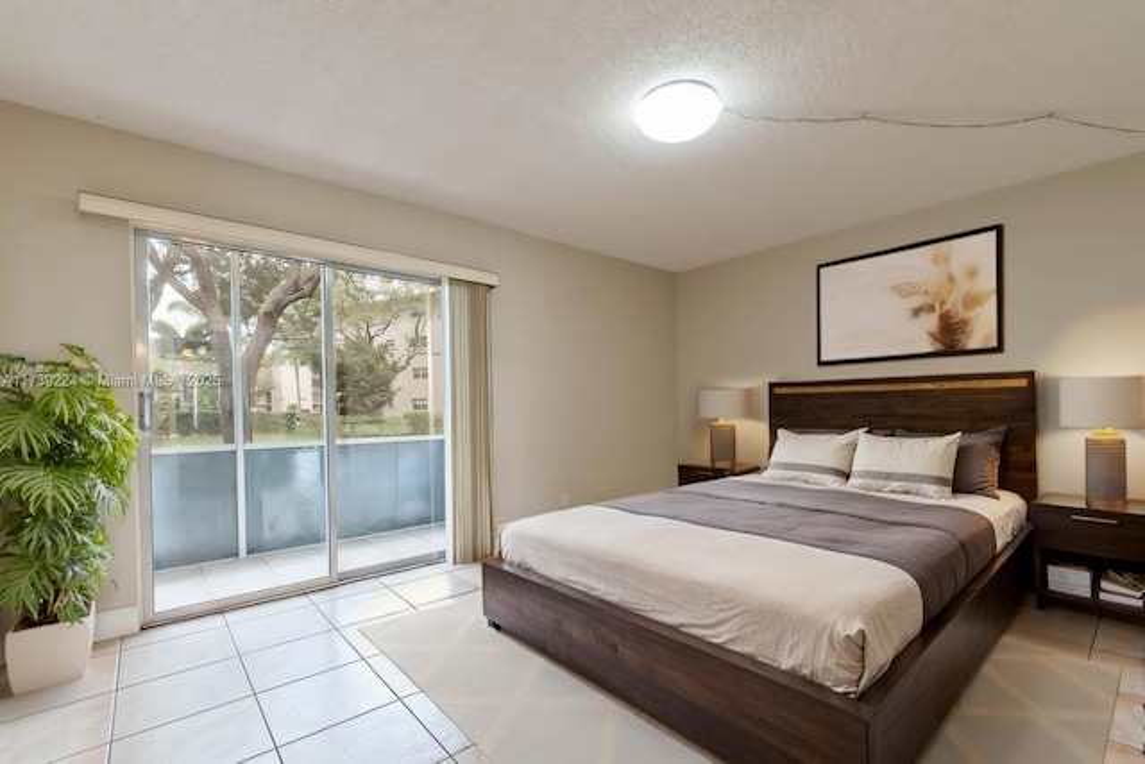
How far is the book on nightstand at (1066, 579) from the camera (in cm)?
278.5
